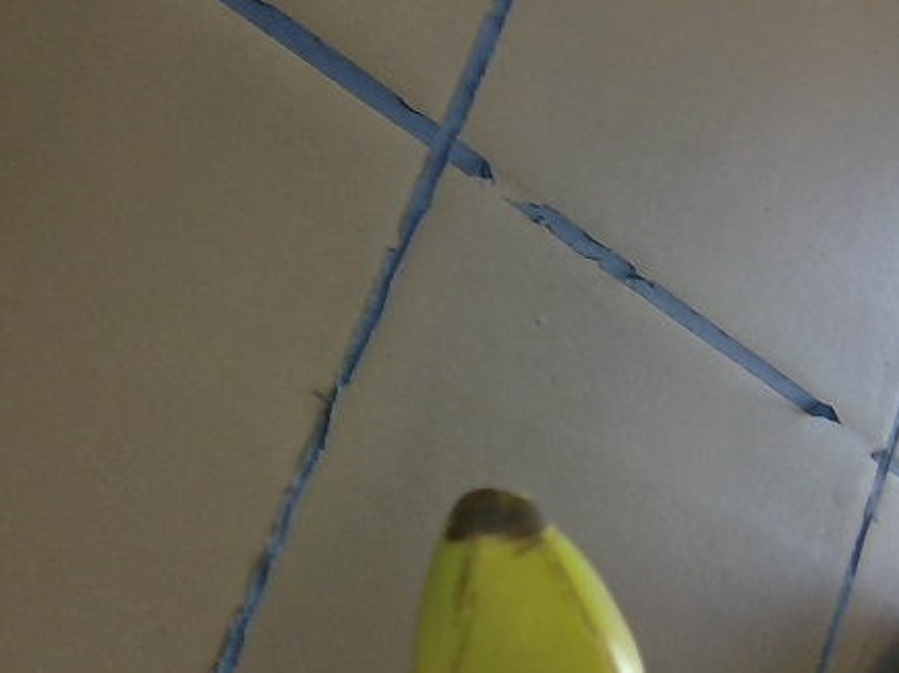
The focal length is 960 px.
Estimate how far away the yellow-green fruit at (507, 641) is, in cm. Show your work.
Physical size ≈ 2.8 cm
Edges: (417, 641), (632, 641)
Apparent size = 632 - 417 = 215 px
Distance = focal length · physical size / apparent size = 960 · 2.8 / 215 = 12.5 cm
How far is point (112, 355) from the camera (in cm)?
31.1
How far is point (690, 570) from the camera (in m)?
0.50
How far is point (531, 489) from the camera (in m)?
0.43
